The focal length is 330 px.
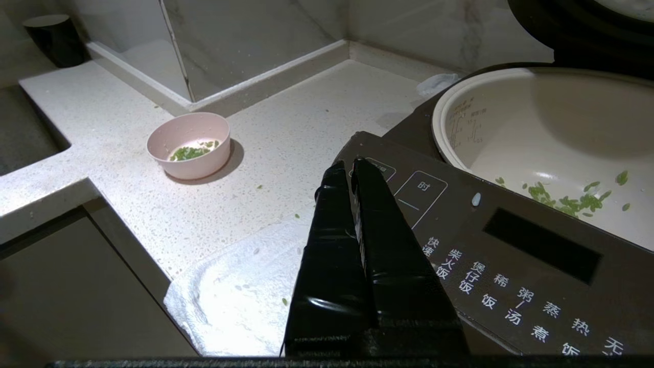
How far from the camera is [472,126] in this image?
0.326 metres

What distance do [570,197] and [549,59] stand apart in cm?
28.1

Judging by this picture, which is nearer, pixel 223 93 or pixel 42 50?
pixel 223 93

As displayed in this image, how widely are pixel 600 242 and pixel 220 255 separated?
13.31 inches

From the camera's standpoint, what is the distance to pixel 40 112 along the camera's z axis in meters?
0.692

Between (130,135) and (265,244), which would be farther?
(130,135)

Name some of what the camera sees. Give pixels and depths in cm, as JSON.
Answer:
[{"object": "cream pot", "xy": [557, 138], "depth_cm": 34.8}]

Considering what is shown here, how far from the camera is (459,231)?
149 millimetres

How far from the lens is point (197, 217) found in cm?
42.1

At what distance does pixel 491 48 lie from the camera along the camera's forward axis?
0.570 m

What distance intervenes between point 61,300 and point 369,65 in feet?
2.440

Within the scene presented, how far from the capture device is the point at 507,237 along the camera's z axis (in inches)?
5.66

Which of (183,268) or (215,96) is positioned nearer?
(183,268)

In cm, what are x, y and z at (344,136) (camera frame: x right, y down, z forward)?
(2.6, -8.3, 54.1)

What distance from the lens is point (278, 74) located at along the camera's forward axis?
64.3cm

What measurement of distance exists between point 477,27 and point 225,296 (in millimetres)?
583

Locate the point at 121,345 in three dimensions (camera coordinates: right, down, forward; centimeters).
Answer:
(-44.1, 33.7, 69.6)

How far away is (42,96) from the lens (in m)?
0.680
